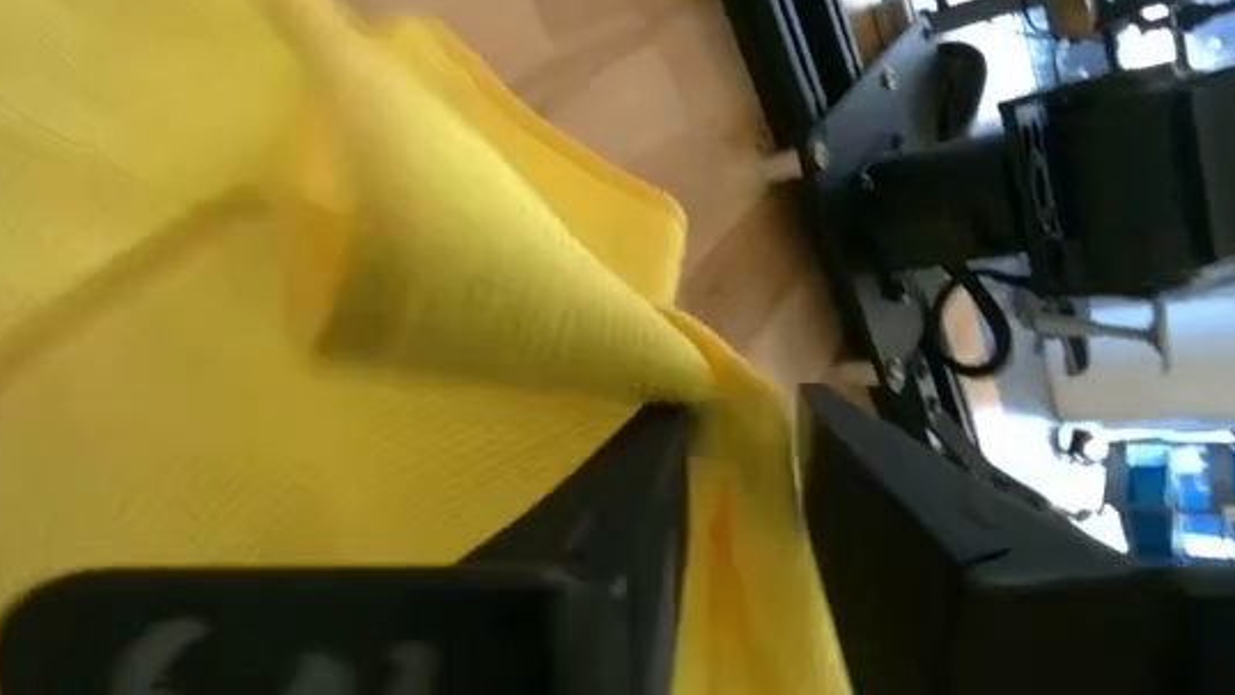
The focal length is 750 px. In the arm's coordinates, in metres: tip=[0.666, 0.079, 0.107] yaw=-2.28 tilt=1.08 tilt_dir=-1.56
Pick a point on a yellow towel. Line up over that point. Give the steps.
Yellow towel: at (203, 283)
Where the gripper would land: (406, 442)
Offset right in the image ≈ -0.041 m
Offset up in the image ≈ 0.026 m
Image right, in the arm's axes = (cos(yaw), sin(yaw)) = (cos(-2.28), sin(-2.28)) = (-0.651, -0.759)
Image up, in the arm's axes = (-sin(yaw), cos(yaw)) = (0.759, -0.651)
Move = offset right × image right + offset up × image up = -0.041 × (-0.651, -0.759) + 0.026 × (0.759, -0.651) = (0.046, 0.014) m
Target = tip + move = (0.666, 0.079) + (0.046, 0.014) = (0.712, 0.093) m
Distance to move = √(0.046² + 0.014²) = 0.048 m
Lined up to begin with (within 0.02 m)? 0.048 ≥ 0.02, so no
